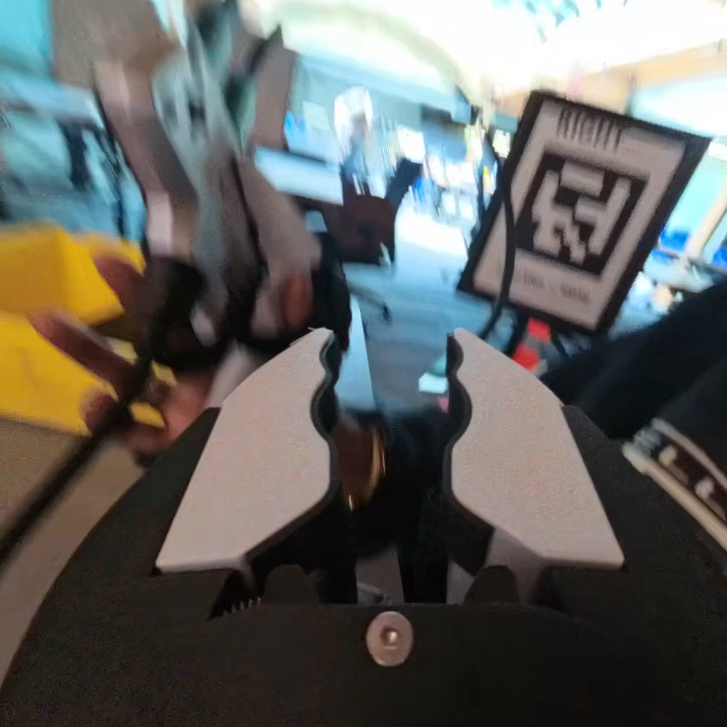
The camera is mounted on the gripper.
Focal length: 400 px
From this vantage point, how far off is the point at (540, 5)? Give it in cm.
342.7
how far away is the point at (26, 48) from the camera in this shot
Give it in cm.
371.4
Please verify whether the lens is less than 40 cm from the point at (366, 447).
Yes
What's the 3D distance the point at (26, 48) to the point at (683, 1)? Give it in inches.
220.2
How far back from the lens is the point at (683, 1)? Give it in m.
3.132
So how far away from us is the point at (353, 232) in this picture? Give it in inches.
83.4
